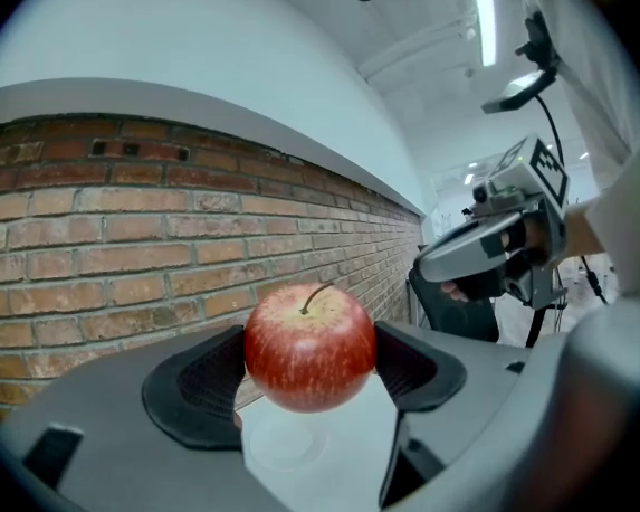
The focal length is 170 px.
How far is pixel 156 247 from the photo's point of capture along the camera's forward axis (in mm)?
232

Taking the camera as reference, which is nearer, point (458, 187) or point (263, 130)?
point (263, 130)

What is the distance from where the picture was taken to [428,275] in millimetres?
129

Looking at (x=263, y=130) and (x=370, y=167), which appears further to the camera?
(x=370, y=167)

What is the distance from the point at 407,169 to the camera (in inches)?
60.81

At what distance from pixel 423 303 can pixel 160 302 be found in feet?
3.462

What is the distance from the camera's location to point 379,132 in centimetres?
96.5

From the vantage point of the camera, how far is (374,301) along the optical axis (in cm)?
85.9

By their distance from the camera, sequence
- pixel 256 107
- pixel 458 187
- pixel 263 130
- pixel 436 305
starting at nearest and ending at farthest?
pixel 256 107
pixel 263 130
pixel 436 305
pixel 458 187

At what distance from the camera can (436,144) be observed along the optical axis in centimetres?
219.9

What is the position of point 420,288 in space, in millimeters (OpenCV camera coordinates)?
(557, 186, 858)

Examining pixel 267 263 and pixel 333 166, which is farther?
pixel 333 166

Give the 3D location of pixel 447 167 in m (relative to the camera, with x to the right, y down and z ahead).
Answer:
(2.123, -1.442, 2.217)

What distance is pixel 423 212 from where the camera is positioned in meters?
2.157

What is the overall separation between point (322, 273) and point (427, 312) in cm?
66.8

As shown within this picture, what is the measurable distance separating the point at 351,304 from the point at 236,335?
0.055 metres

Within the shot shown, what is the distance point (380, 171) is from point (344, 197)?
27.1 centimetres

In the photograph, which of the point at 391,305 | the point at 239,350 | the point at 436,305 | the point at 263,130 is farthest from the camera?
the point at 391,305

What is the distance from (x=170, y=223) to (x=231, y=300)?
20.3 centimetres

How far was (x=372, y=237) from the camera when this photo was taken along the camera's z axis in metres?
0.919

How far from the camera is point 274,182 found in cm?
45.4

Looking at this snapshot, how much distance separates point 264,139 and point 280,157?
0.115m

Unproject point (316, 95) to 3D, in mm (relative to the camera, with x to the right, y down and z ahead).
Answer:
(-6, -547, 438)
